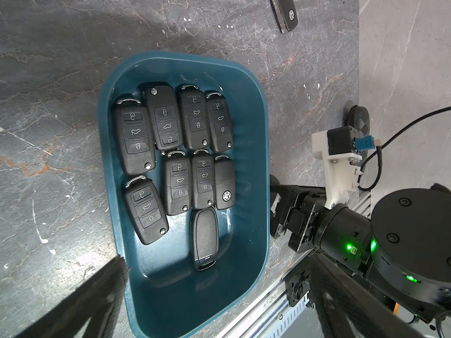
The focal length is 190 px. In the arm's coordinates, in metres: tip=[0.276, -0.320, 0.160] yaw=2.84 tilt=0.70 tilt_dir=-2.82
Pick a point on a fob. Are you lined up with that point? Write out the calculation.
Fob: pixel (142, 198)
Where the gripper would land if lowered vertically: (150, 205)
Gap right in the image ~ -0.006 m
Gap up in the image ~ 0.007 m
Image right, in the arm's axes = (cos(yaw), sin(yaw)) = (cos(2.84), sin(2.84)) = (-0.955, 0.297)
Image up, in the arm's axes = (-sin(yaw), cos(yaw)) = (-0.297, -0.955)
Move = gap right * image right + gap up * image up = -0.006 * (-0.955, 0.297) + 0.007 * (-0.297, -0.955) = (0.004, -0.008) m
Target = tip + move = (0.276, -0.320) + (0.004, -0.008) = (0.280, -0.328) m
Distance to move = sqrt(0.004**2 + (-0.008)**2) = 0.009 m
Lined up (within 0.02 m)? 0.009 < 0.02, so yes
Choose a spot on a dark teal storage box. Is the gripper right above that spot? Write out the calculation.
Dark teal storage box: pixel (176, 298)
Where the gripper would land if lowered vertically: (150, 205)
Gap right in the image ~ 0.026 m
Gap up in the image ~ -0.108 m
Image right, in the arm's axes = (cos(yaw), sin(yaw)) = (cos(2.84), sin(2.84)) = (-0.955, 0.297)
Image up, in the arm's axes = (-sin(yaw), cos(yaw)) = (-0.297, -0.955)
Move = gap right * image right + gap up * image up = 0.026 * (-0.955, 0.297) + (-0.108) * (-0.297, -0.955) = (0.007, 0.111) m
Target = tip + move = (0.276, -0.320) + (0.007, 0.111) = (0.283, -0.209) m
Distance to move = sqrt(0.007**2 + 0.111**2) = 0.111 m
Lined up (within 0.02 m)? 0.111 >= 0.02, so no
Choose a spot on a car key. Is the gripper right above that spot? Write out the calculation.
Car key: pixel (178, 177)
Where the gripper would land if lowered vertically: (150, 205)
Gap right in the image ~ 0.030 m
Gap up in the image ~ 0.025 m
Image right, in the arm's axes = (cos(yaw), sin(yaw)) = (cos(2.84), sin(2.84)) = (-0.955, 0.297)
Image up, in the arm's axes = (-sin(yaw), cos(yaw)) = (-0.297, -0.955)
Move = gap right * image right + gap up * image up = 0.030 * (-0.955, 0.297) + 0.025 * (-0.297, -0.955) = (-0.036, -0.015) m
Target = tip + move = (0.276, -0.320) + (-0.036, -0.015) = (0.240, -0.335) m
Distance to move = sqrt((-0.036)**2 + (-0.015)**2) = 0.039 m
Lined up (within 0.02 m)? 0.039 >= 0.02, so no
